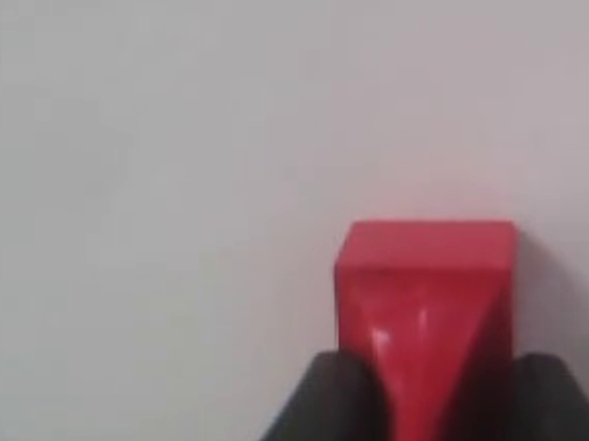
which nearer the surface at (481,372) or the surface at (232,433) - The surface at (481,372).
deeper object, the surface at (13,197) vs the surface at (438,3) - The surface at (13,197).
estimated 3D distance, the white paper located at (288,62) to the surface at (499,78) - 1.0 in.
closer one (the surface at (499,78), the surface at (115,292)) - The surface at (499,78).
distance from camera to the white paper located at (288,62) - 4.9 in.
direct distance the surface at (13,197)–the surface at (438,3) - 2.4 in.
